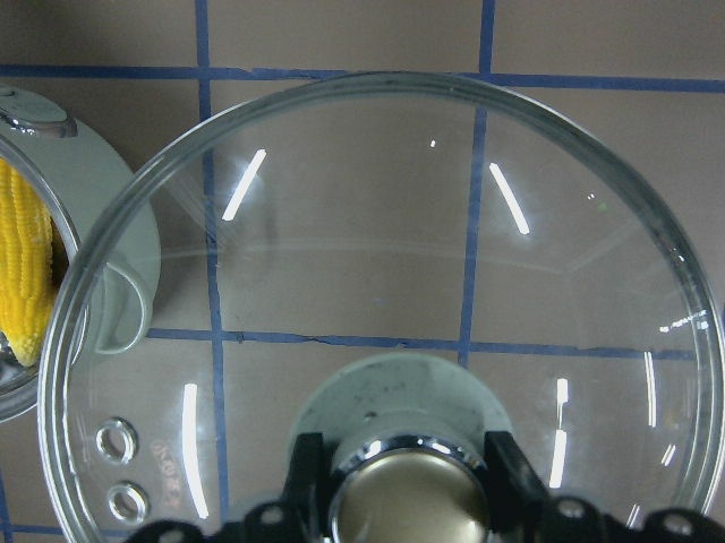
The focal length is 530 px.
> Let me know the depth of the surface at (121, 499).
approximately 197 millimetres
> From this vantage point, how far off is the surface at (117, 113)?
approximately 453 millimetres
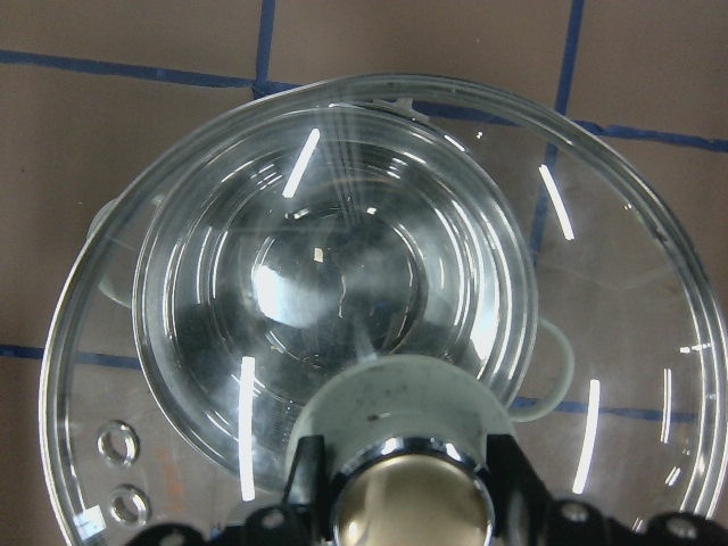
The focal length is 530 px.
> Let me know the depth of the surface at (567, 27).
approximately 409 millimetres
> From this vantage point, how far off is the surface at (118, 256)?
approximately 171 millimetres
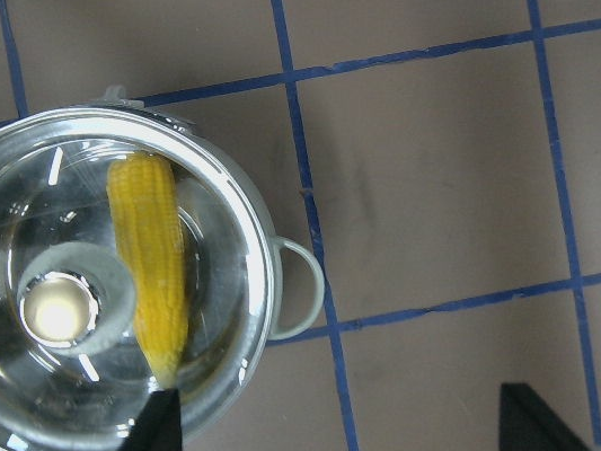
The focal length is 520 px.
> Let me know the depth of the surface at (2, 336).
approximately 378 millimetres
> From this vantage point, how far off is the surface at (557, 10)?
approximately 477 millimetres
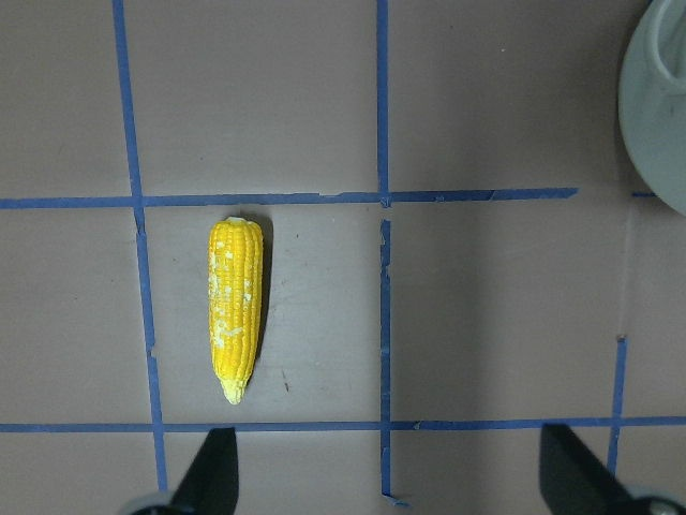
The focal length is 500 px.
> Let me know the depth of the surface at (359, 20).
approximately 436 millimetres
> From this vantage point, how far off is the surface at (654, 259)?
approximately 481 millimetres
